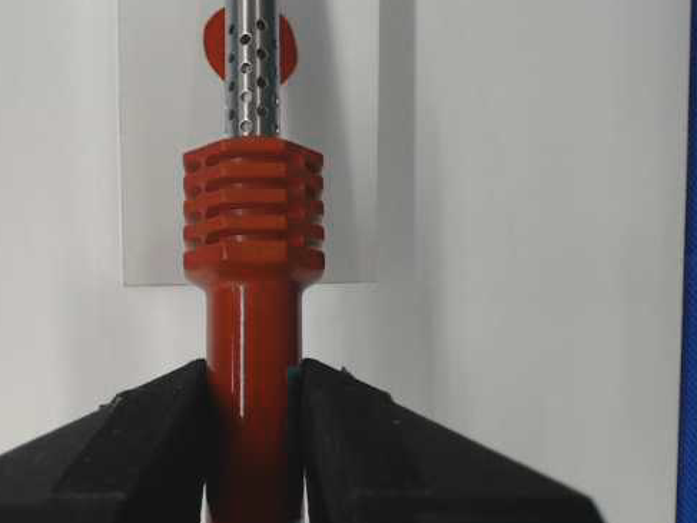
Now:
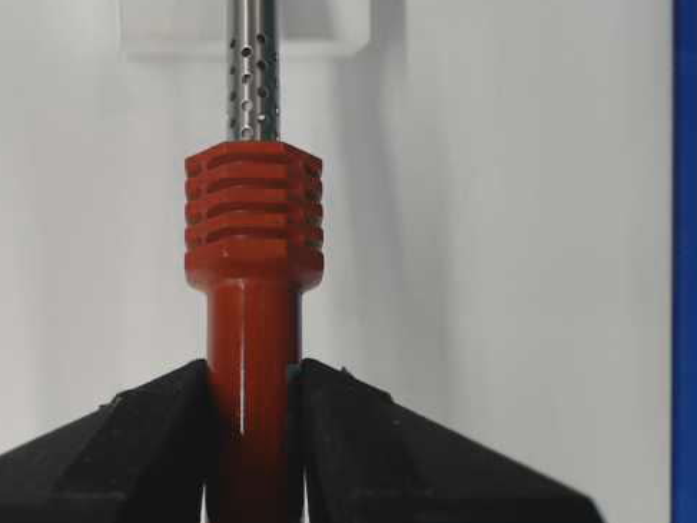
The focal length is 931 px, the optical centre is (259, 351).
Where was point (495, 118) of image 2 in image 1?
[505, 332]
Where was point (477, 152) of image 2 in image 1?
[485, 366]
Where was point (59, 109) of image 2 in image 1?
[58, 331]
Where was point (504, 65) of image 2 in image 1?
[515, 278]
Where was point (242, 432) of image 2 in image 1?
moved
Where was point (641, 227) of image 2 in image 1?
[650, 437]
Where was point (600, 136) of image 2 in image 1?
[611, 348]
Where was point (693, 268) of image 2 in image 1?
out of view
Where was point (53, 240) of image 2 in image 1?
hidden
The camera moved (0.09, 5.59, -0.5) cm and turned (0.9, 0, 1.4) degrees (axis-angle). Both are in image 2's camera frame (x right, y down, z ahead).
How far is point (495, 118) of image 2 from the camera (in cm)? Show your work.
In image 1: (505, 332)
Lens distortion: small
Corrected for the turn = (505, 332) rotated by (-0.9, 0, -1.4) degrees = (505, 341)
Disparity in y = 341 − 118 = 223 px
Pixels from centre = 341 − 351 = -10 px
Depth = (focal length × move down − pixels from centre × move ahead) / disparity = (931 × 5.59 − (-10) × (-0.5)) / 223 = (5204.29 − 5) / 223 = 5199.29 / 223 = 23.3 cm
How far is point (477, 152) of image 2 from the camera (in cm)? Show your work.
In image 1: (485, 366)
Lens distortion: small
Corrected for the turn = (485, 366) rotated by (-0.9, 0, -1.4) degrees = (486, 375)
Disparity in y = 375 − 152 = 223 px
Pixels from centre = 375 − 351 = 24 px
Depth = (focal length × move down − pixels from centre × move ahead) / disparity = (931 × 5.59 − 24 × (-0.5)) / 223 = (5204.29 − (-12)) / 223 = 5216.29 / 223 = 23.4 cm
